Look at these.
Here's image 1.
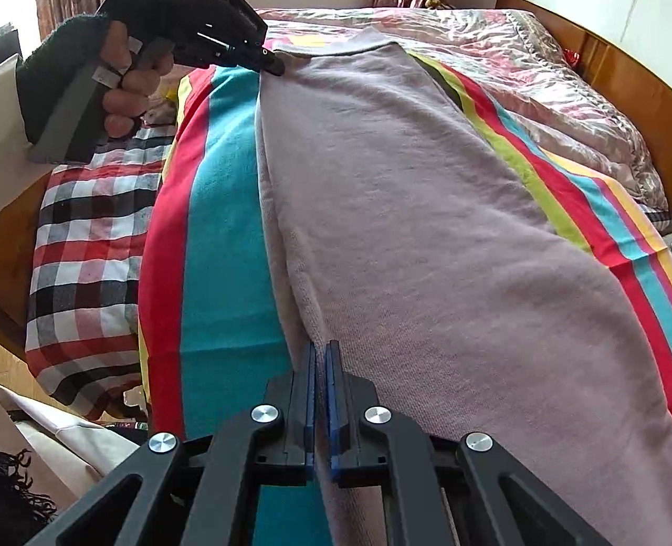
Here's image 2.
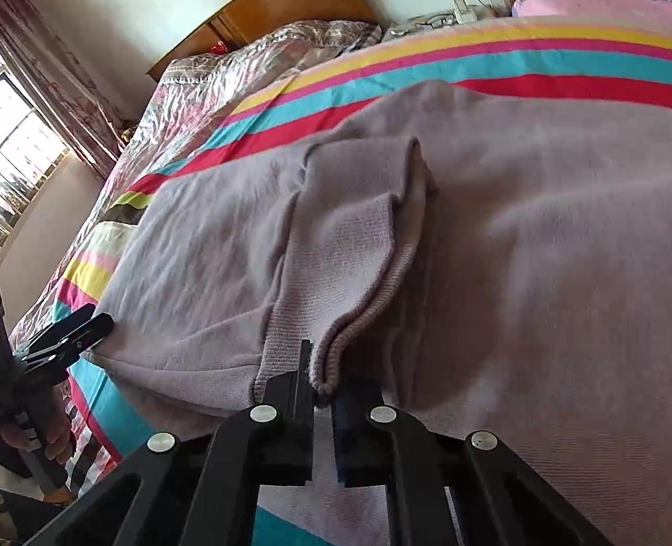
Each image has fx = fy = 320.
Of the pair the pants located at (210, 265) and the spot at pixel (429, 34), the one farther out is the spot at pixel (429, 34).
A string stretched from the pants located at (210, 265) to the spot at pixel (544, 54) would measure 14.4 inches.
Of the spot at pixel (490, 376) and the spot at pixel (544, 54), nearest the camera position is the spot at pixel (490, 376).
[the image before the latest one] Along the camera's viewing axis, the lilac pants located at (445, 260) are 6.7 inches out.
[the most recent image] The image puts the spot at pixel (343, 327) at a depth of 4.6 inches.
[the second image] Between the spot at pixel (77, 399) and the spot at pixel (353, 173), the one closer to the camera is the spot at pixel (353, 173).
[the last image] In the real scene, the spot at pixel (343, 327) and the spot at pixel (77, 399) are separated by 14.5 inches, point to point.
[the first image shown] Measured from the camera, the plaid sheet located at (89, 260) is 14.3 inches away.
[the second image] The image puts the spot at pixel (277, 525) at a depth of 4.7 inches.
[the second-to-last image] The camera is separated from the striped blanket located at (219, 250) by 7.1 inches.
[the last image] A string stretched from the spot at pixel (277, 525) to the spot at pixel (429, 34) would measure 20.9 inches.
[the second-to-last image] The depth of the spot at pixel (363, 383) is 3.7 inches.
